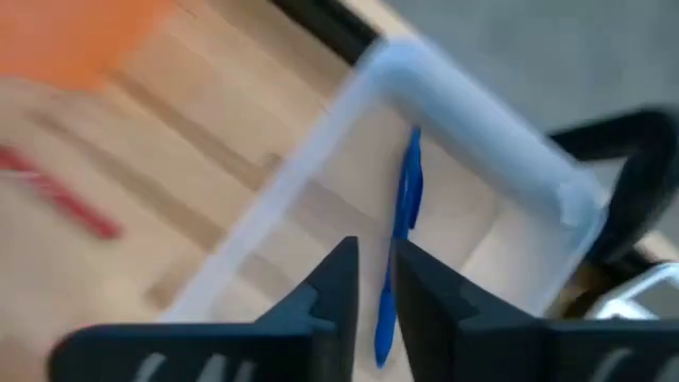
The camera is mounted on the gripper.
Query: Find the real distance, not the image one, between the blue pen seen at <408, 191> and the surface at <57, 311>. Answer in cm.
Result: 21.1 cm
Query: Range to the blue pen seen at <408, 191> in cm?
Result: 20.5 cm
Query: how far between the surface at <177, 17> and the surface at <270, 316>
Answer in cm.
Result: 21.2 cm
